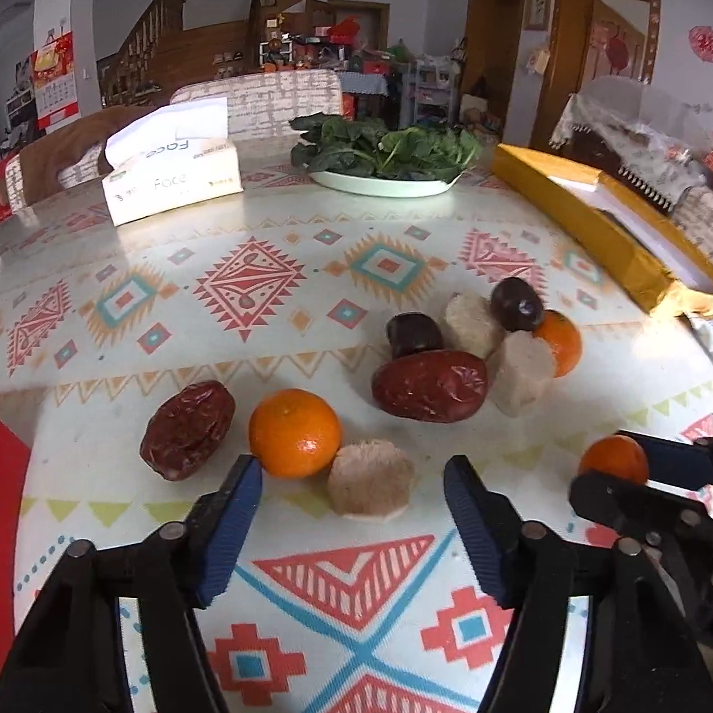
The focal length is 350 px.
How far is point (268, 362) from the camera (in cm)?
16.8
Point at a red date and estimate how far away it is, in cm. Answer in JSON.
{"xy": [189, 426], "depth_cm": 11.7}
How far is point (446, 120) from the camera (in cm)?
300.4
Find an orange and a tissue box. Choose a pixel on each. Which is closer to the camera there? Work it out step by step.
Orange: at (293, 428), depth ≈ 11.5 cm
Tissue box: at (186, 171), depth ≈ 26.0 cm
Comparison: 11.5 < 26.0
Closer: orange
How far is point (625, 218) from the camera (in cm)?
36.4
